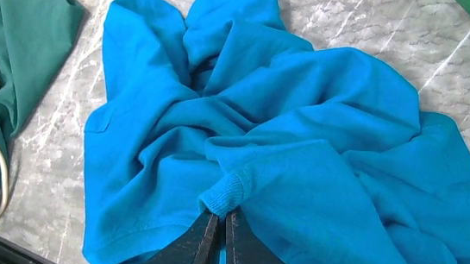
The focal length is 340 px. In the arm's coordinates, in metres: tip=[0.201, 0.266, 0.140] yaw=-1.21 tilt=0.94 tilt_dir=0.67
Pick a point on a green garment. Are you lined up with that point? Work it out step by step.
Green garment: pixel (15, 22)
Spot straight below the gripper: (293, 193)
Gap right in the image ≈ -0.290 m
Gap up in the image ≈ 0.175 m
Image right, in the arm's axes = (cos(yaw), sin(yaw)) = (cos(-1.21), sin(-1.21)) = (0.353, -0.936)
Image up, in the arm's axes = (-sin(yaw), cos(yaw)) = (0.936, 0.353)
Move = gap right × image right + gap up × image up = -0.290 × (0.353, -0.936) + 0.175 × (0.936, 0.353) = (0.061, 0.333) m
Goal = tip + move = (0.201, 0.266) + (0.061, 0.333) = (0.262, 0.599) m
Length of the move = √(0.061² + 0.333²) = 0.339 m
Lined up (within 0.02 m)? 0.339 ≥ 0.02, so no
